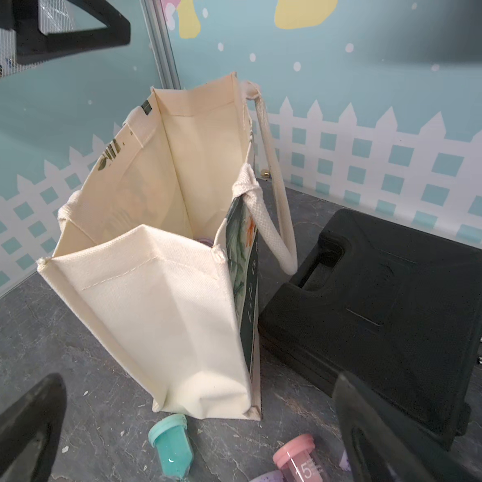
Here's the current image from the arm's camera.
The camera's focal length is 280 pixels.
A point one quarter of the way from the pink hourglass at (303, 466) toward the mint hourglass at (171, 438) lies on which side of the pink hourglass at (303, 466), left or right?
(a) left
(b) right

(a) left

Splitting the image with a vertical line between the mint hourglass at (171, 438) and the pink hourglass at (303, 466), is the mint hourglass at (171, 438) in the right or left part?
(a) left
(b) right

(a) left

